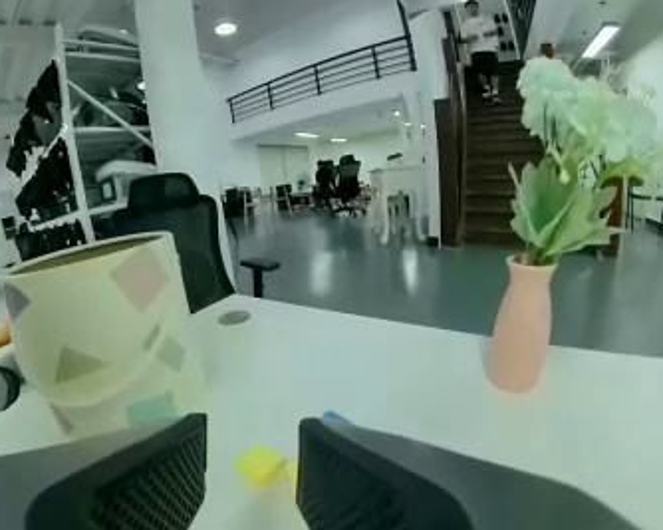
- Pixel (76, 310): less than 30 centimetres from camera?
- yes
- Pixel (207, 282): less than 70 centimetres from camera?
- no
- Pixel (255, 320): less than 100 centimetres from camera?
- yes
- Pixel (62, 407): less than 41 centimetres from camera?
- yes
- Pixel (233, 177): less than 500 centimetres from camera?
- no
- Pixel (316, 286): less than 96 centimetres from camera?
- no
